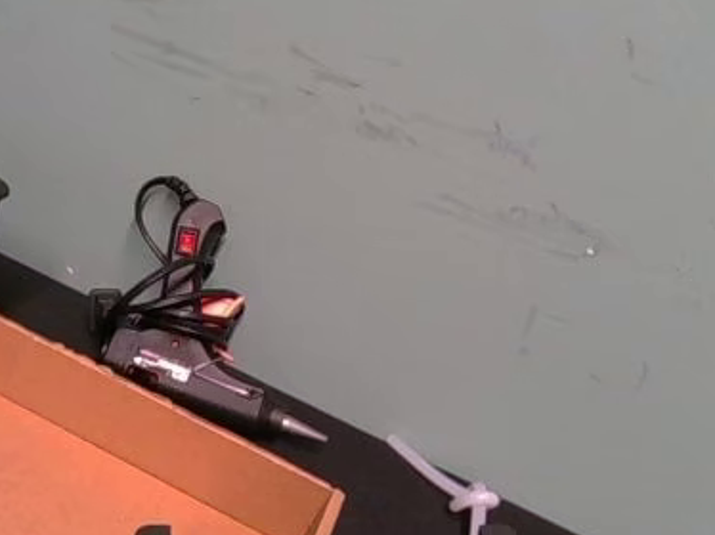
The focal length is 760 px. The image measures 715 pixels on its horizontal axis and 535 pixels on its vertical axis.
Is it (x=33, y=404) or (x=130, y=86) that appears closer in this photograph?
(x=33, y=404)

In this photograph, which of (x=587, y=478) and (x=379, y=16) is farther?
(x=587, y=478)

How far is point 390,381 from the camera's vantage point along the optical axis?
1.396 feet

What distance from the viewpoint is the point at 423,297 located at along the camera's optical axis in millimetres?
406

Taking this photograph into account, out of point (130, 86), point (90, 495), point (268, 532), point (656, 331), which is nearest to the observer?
point (90, 495)

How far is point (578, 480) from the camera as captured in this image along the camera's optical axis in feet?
1.373

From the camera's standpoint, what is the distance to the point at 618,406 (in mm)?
401

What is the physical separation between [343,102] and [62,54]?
0.539 ft

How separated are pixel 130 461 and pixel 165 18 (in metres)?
0.229

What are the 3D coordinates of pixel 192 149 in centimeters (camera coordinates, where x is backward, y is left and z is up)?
(-41.3, 9.1, 6.4)

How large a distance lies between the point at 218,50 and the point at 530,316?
8.37 inches

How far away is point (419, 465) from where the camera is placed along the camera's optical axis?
16.54 inches

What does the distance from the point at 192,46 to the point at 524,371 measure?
0.807ft

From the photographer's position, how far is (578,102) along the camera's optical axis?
14.31 inches

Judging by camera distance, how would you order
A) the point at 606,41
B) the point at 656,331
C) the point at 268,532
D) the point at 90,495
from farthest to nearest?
the point at 656,331 > the point at 606,41 > the point at 268,532 > the point at 90,495

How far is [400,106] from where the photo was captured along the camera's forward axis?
15.02 inches

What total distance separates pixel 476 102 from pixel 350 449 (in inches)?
7.72

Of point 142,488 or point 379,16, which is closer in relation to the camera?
point 142,488

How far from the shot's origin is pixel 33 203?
0.448m

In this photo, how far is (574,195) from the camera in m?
0.375

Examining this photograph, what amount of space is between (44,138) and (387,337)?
23.0cm

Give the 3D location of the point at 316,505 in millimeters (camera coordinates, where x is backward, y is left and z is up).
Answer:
(-321, 18, -104)

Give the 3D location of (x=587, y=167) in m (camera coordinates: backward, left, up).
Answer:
(-0.371, -0.109, 0.047)
